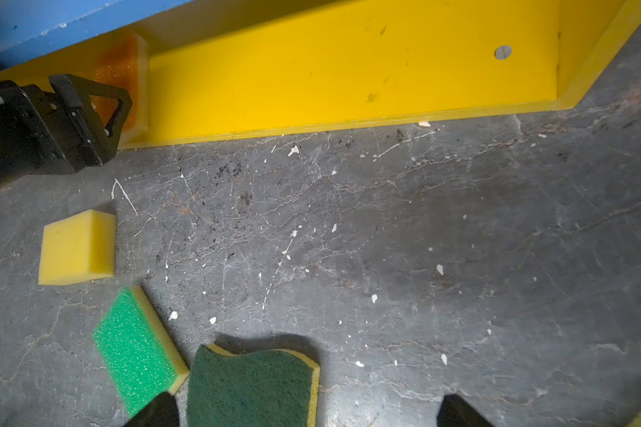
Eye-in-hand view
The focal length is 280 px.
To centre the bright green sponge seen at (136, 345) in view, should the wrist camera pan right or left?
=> Left
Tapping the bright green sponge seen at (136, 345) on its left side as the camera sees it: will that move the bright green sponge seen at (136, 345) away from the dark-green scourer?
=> No
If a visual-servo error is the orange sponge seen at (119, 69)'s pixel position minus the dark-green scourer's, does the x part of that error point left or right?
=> Left
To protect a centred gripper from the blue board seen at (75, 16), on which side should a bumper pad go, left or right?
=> Left
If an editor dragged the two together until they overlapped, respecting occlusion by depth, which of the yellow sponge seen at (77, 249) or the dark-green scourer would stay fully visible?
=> The dark-green scourer
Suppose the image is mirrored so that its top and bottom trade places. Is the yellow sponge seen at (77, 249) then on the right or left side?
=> Left
